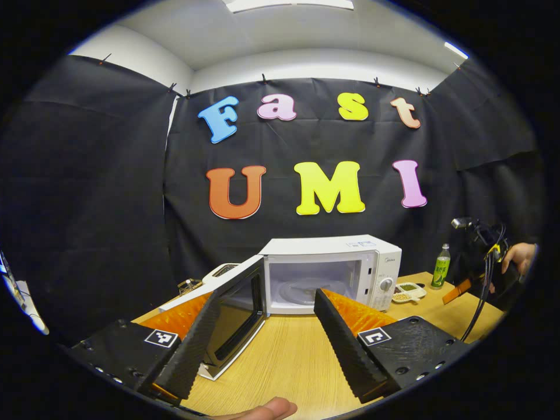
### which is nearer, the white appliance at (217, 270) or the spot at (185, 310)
spot at (185, 310)

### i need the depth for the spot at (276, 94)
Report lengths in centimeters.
91.2

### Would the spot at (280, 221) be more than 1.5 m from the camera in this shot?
No

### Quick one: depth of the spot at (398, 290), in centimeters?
53.1

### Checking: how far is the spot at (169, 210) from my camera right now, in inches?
35.2

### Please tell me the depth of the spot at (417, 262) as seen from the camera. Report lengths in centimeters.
73.8

